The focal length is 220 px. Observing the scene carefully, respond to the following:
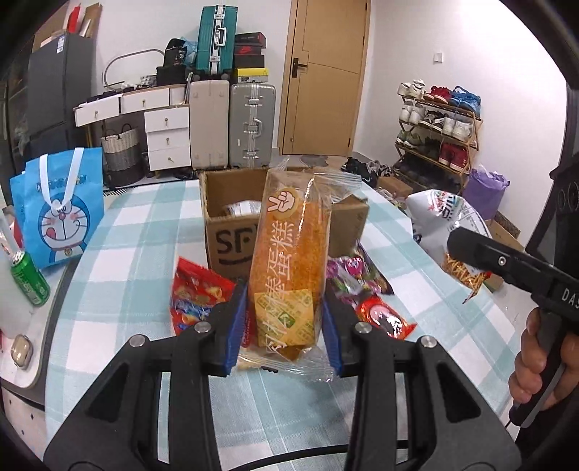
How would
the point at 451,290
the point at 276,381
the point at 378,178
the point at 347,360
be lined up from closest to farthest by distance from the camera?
the point at 347,360, the point at 276,381, the point at 451,290, the point at 378,178

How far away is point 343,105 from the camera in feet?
8.509

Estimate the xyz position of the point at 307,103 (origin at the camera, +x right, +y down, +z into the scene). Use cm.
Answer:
(29.5, -151.4, 241.6)

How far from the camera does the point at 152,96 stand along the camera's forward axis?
1288 mm

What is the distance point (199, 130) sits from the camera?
5.244ft

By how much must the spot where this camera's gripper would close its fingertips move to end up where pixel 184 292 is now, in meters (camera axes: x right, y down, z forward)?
(-0.107, 0.035, 0.088)

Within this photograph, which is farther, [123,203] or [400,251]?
[123,203]

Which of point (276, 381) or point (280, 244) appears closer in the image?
point (280, 244)

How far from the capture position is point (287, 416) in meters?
0.166

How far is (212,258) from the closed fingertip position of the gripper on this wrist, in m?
0.156

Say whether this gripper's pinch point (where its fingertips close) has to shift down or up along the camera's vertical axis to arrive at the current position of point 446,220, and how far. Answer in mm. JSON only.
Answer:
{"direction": "up", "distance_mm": 39}

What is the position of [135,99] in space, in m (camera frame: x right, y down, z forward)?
(-1.144, -1.002, 1.235)

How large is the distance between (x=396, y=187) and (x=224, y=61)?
1.765 metres

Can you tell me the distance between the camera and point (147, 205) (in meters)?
0.482

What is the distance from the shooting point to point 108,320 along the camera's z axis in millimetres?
222

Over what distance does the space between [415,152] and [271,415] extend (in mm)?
2140

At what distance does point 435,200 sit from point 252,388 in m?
0.240

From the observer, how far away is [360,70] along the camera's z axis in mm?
2346

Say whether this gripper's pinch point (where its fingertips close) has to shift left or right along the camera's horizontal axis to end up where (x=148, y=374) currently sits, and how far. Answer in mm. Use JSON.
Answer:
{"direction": "left", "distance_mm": 44}

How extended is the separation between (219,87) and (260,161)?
0.756 m

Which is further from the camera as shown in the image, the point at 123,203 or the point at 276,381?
the point at 123,203

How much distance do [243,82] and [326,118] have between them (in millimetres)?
1405

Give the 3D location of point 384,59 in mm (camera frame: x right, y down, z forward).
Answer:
(1311, -2189, 2061)

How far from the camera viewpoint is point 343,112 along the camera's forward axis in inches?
104.53

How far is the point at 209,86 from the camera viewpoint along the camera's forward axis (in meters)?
1.404

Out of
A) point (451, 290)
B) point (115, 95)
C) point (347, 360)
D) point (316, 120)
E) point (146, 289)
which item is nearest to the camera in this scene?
point (347, 360)

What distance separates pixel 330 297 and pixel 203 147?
187.6 centimetres
